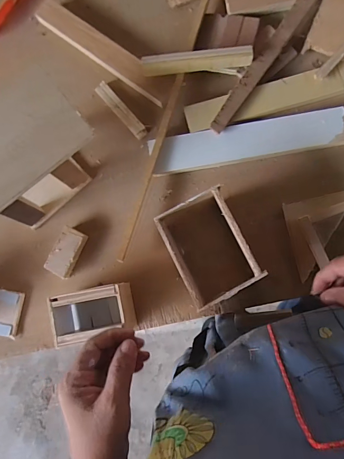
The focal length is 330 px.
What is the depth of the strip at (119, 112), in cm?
46.4
